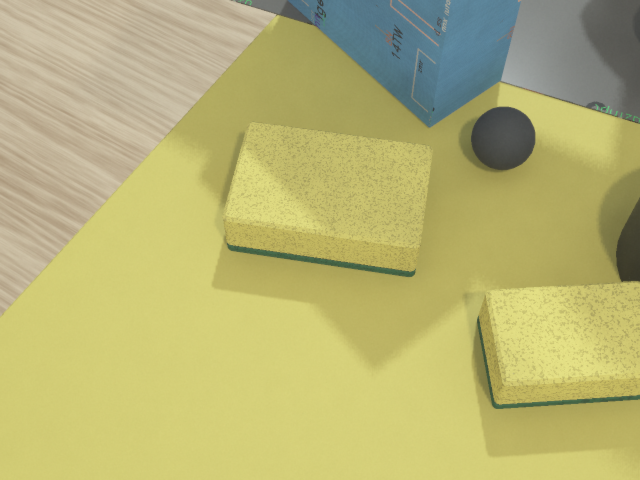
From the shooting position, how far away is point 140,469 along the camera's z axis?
0.470m

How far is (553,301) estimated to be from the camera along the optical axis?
0.483 m

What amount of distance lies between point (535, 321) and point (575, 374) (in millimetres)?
35

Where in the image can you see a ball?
[503, 138]

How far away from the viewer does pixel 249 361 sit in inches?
19.77

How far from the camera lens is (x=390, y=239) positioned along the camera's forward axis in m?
0.502

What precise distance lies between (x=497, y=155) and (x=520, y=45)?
122mm

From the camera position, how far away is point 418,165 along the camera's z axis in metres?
0.530

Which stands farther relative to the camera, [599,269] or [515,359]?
[599,269]

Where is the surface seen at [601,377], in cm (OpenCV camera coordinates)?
(14.5, 7.1, 46.1)

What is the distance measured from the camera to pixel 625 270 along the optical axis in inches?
20.53

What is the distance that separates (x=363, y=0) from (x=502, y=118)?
116 mm

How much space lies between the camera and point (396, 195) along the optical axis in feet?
1.701

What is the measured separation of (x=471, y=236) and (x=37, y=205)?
973 millimetres

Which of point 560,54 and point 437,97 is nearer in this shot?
point 437,97

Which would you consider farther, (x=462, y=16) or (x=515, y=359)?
(x=462, y=16)

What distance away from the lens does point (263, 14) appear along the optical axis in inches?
62.19

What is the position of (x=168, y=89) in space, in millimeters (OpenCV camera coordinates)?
(-252, -251, 1488)
